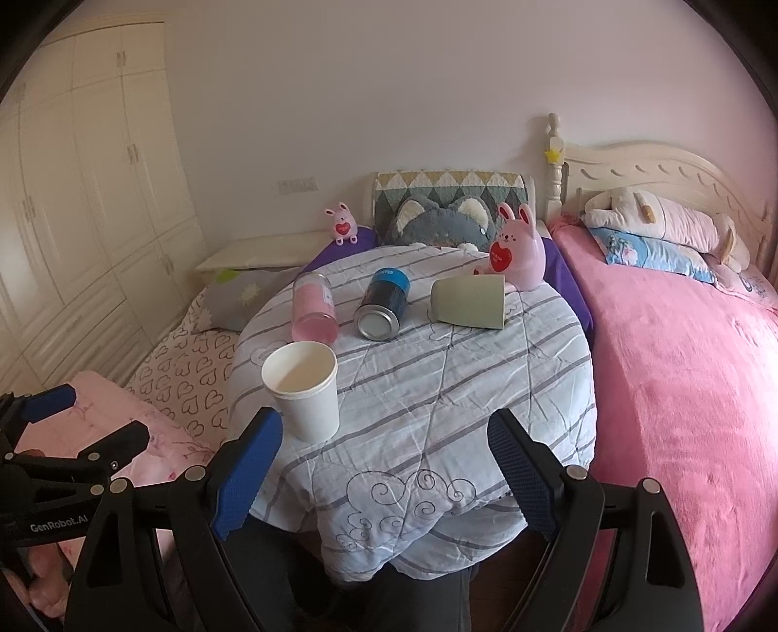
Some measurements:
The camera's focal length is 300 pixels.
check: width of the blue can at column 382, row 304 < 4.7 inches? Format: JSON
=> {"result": true}
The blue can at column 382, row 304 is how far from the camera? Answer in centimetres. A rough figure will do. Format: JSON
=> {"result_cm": 39}
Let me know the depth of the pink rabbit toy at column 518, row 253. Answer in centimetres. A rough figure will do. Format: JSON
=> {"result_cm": 44}
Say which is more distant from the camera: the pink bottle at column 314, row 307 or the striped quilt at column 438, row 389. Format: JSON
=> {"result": "pink bottle"}
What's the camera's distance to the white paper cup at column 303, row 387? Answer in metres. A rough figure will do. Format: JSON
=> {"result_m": 0.25}
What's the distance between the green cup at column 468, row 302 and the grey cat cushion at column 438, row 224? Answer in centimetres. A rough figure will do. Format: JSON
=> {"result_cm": 74}
